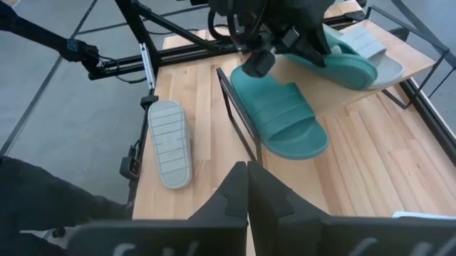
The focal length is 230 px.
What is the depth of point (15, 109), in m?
2.33
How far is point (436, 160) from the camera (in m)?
0.49
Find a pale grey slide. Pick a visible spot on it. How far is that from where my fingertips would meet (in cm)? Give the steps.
Where the fingertips would meet: at (248, 168), depth: about 10.9 cm
Pale grey slide: at (168, 124), depth: about 60.8 cm
Ahead = object depth - fingertip depth = 60.8 - 10.9 = 49.9 cm
Right of the fingertips: about -16.1 cm
Down from the fingertips: about -3.1 cm
Straight-line distance = sqrt(ahead^2 + right^2 + down^2) = sqrt(49.9^2 + (-16.1)^2 + (-3.1)^2) = 52.5 cm
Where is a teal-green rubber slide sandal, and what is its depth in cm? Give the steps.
Pixel: (293, 135)
Edges: (255, 124), (302, 96)
Apparent size = sqrt((302 - 255)^2 + (124 - 96)^2) = 55 px
Actual size: about 9.6 cm
Depth = focal length * actual size / apparent size = 230 * 9.6 / 55 = 40.1 cm
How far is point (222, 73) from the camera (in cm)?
50.3
